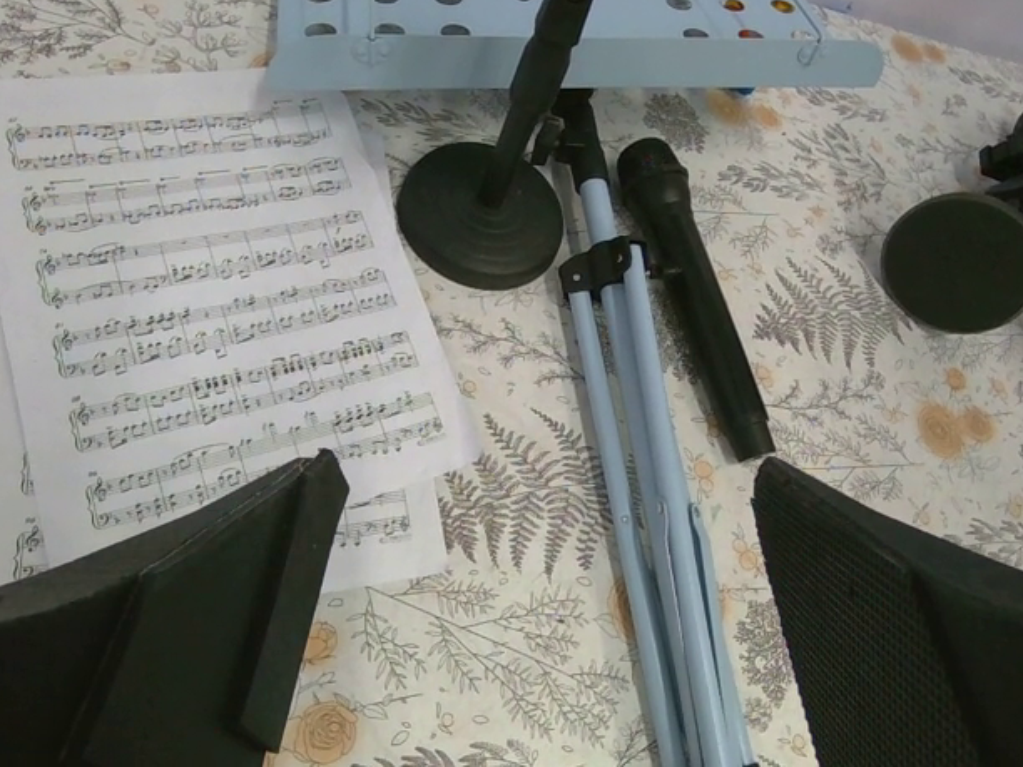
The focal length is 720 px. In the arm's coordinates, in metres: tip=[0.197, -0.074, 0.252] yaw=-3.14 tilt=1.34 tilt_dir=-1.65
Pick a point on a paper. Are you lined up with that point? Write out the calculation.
Paper: at (226, 348)
Spot straight below the gripper: (389, 614)
Offset right in the image ~ -0.101 m
Offset up in the image ~ 0.133 m
Image right, in the arm's axes = (cos(yaw), sin(yaw)) = (cos(-3.14), sin(-3.14)) = (-1.000, -0.002)
Image up, in the arm's axes = (-sin(yaw), cos(yaw)) = (0.002, -1.000)
Move = offset right * image right + offset up * image up = -0.101 * (-1.000, -0.002) + 0.133 * (0.002, -1.000) = (0.101, -0.133) m
New position = tip + move = (0.197, -0.074) + (0.101, -0.133) = (0.298, -0.207) m
Length of the move = sqrt(0.101**2 + (-0.133)**2) = 0.167 m
Lined up (within 0.02 m)? 0.167 >= 0.02, so no
